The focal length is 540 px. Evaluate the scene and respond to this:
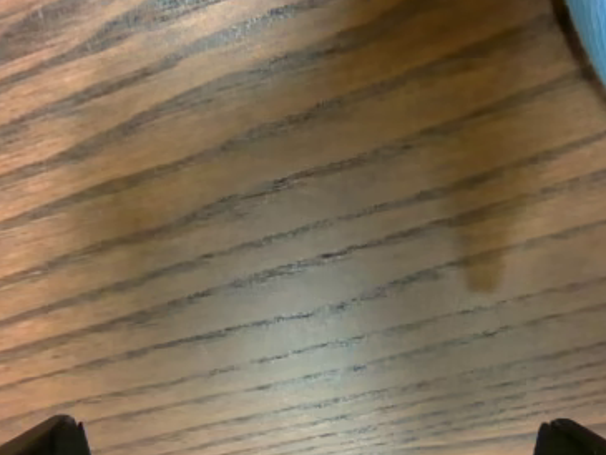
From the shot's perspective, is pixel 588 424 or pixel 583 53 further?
pixel 588 424

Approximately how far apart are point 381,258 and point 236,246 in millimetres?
30

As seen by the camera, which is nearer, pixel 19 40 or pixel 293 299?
pixel 19 40

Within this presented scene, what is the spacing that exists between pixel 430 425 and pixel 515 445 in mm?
23

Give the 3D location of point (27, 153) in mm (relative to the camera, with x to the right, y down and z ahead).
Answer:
(-54, -15, 107)

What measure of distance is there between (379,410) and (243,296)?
4.6cm

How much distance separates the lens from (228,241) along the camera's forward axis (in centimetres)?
11.3

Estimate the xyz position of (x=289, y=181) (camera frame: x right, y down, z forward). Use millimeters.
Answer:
(-3, -9, 106)

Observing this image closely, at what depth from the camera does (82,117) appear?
0.10 metres

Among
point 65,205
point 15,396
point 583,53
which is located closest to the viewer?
point 583,53

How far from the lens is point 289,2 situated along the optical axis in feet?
0.30

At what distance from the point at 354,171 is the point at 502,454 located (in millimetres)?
86

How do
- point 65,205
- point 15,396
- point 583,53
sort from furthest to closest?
point 15,396
point 65,205
point 583,53

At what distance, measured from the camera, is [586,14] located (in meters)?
0.09

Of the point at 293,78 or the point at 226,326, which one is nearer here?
the point at 293,78

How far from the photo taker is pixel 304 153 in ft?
0.34

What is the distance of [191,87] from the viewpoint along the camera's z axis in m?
0.10

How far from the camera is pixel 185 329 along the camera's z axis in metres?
0.12

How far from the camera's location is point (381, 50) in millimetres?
94

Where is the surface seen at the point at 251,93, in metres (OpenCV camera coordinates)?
(-0.009, -0.024, 0.098)

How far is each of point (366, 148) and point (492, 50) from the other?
0.089 feet

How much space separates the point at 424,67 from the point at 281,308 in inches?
2.28

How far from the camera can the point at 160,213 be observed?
0.11m
